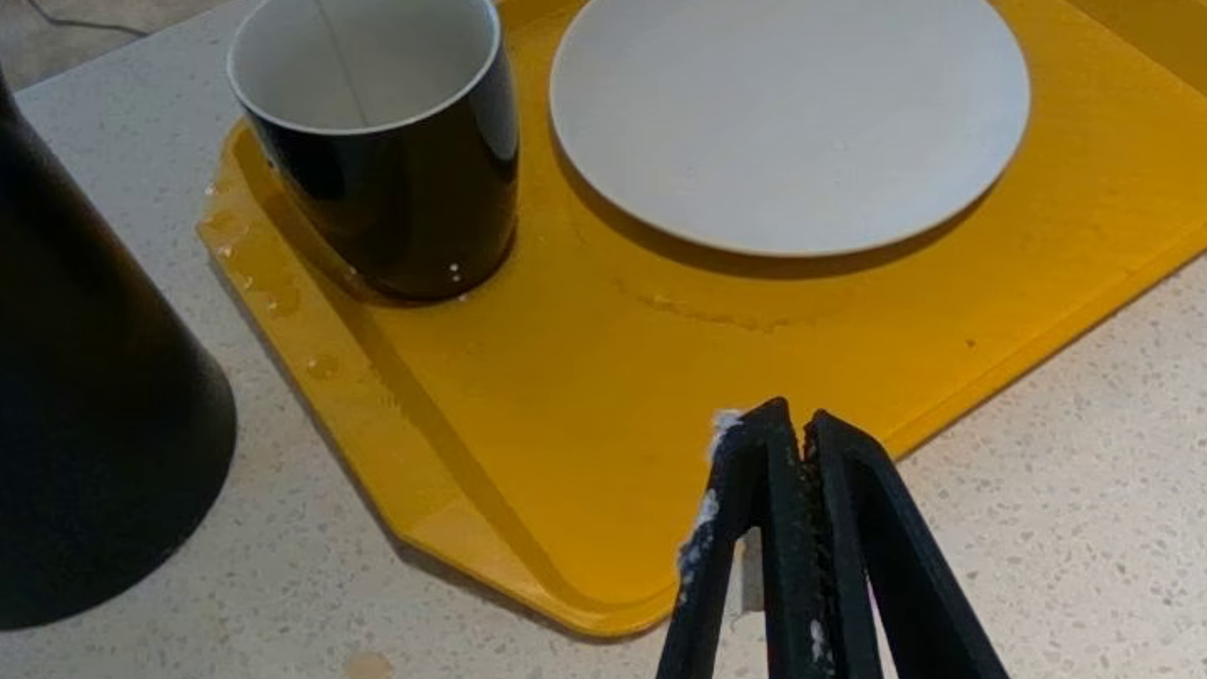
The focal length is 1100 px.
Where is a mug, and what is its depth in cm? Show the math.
Location: (366, 51)
Edges: (285, 183), (509, 67)
Apparent size = sqrt((509 - 285)^2 + (183 - 67)^2) = 252 px
True size: about 8.7 cm
Depth = focal length * true size / apparent size = 1100 * 8.7 / 252 = 38.0 cm
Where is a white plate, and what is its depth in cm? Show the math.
Location: (789, 84)
Edges: (550, 93), (1028, 93)
Apparent size = 1028 - 550 = 478 px
True size: about 21.1 cm
Depth = focal length * true size / apparent size = 1100 * 21.1 / 478 = 48.6 cm
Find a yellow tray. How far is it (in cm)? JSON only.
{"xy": [515, 402], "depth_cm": 41.7}
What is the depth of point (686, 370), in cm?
42.5
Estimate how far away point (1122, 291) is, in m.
0.42
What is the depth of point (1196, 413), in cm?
41.1
